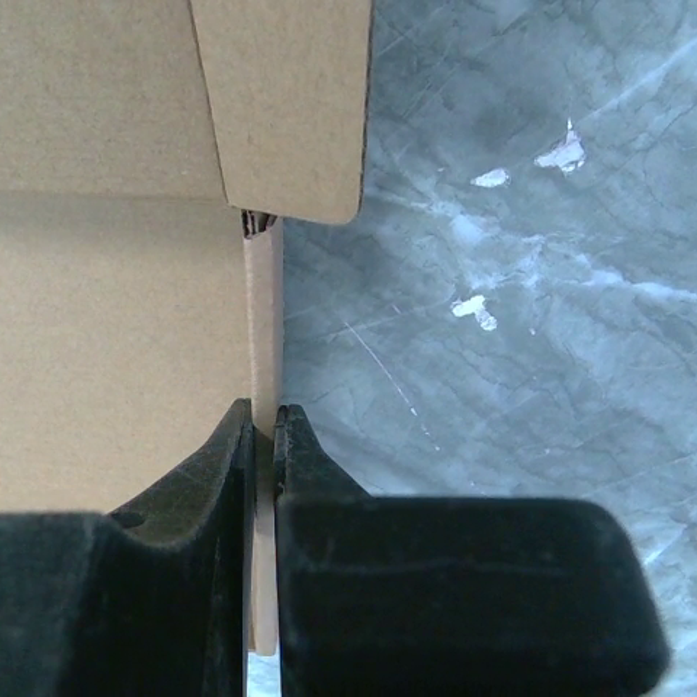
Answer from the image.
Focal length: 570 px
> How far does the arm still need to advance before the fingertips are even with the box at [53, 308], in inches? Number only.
0.9
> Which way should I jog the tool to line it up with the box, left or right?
left
